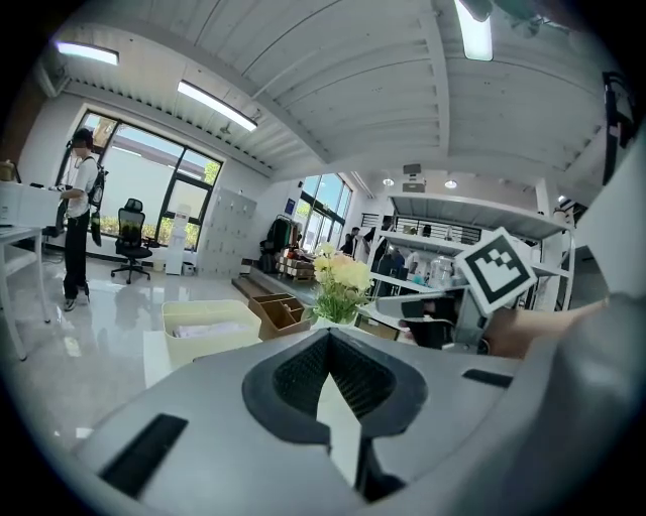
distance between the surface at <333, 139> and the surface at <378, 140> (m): 0.69
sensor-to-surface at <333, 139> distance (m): 2.05
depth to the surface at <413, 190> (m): 1.46
